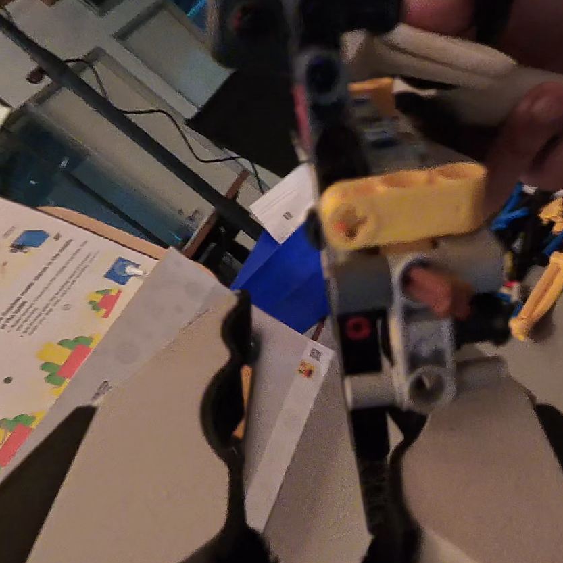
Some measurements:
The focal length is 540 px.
The camera depth at the toy-brick assembly seen at 398,201 is eighty-two millimetres.
Measured from the camera, point 297,37 is one hundred nine millimetres away.
From the camera's viewpoint, the closer of point 167,519 and point 547,96 is point 167,519.
The camera's distance to point 121,439 comes out to eighty-six millimetres.
In the real scene, point 12,78 and the toy-brick assembly seen at 398,201 are separated by five thousand two hundred thirty-one millimetres, point to point.
Of point 453,551 and point 12,78, the shallower in depth is point 453,551.
The segment joining point 297,37 and point 121,439 has a length of seventy-nine millimetres.
